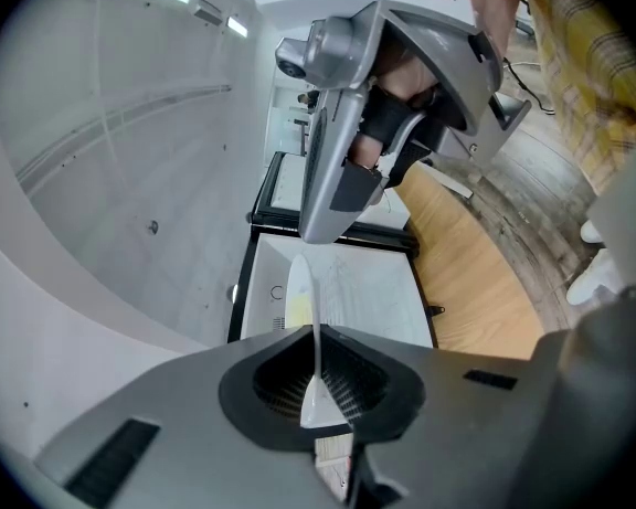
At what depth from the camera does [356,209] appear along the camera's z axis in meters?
0.087

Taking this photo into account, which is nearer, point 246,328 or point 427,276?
point 246,328

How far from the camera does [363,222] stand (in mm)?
413

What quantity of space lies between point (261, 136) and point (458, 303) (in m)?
5.338

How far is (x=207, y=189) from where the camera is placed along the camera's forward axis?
339.9 centimetres

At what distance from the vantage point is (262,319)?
0.444 meters

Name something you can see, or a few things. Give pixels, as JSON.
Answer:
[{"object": "plate", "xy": [311, 320]}]

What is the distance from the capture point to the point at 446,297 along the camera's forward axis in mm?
352

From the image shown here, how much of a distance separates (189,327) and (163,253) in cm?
189.3

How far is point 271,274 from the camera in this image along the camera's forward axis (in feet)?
1.610

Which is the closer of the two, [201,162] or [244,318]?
[244,318]

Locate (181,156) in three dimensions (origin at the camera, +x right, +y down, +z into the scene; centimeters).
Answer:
(-255.8, -183.6, 228.2)

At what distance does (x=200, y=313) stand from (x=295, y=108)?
6.375 meters

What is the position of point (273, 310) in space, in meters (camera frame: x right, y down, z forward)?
(-0.129, 0.166, 0.465)

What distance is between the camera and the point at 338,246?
405mm

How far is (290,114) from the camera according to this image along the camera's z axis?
410.2cm

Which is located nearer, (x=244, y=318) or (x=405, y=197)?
(x=244, y=318)

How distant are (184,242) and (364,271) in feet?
12.559
